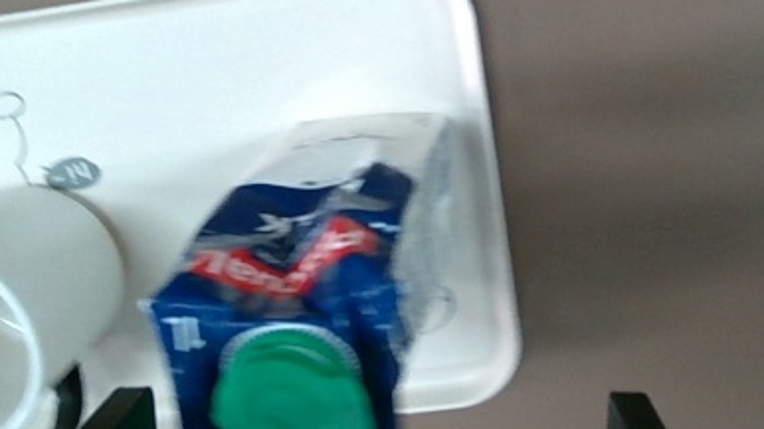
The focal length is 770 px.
Fingertips: closer than 5 centimeters to the green cap?
(1) Yes
(2) No
1
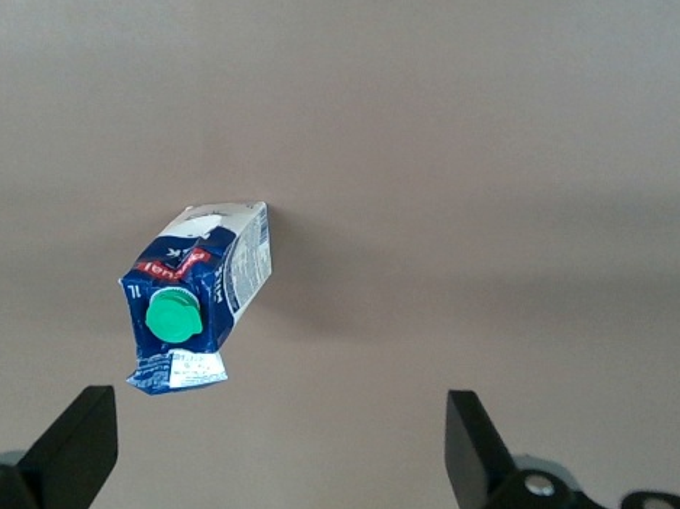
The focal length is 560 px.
Fingertips: closer than 9 centimeters to the green cap?
(1) No
(2) Yes
1
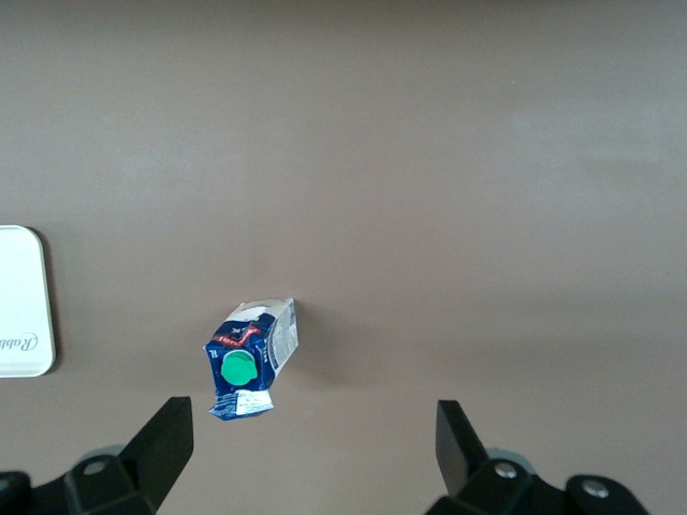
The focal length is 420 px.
Fingertips: closer than 13 centimeters to the green cap?
(1) Yes
(2) No
2
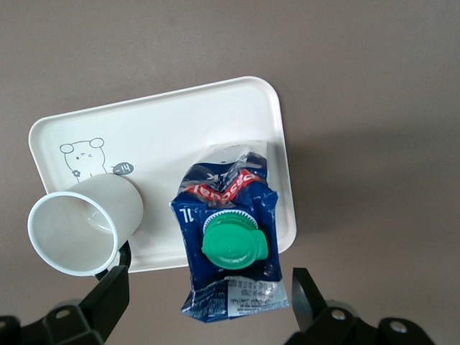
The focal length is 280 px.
Fingertips: closer than 1 centimeter to the green cap?
(1) Yes
(2) No
2
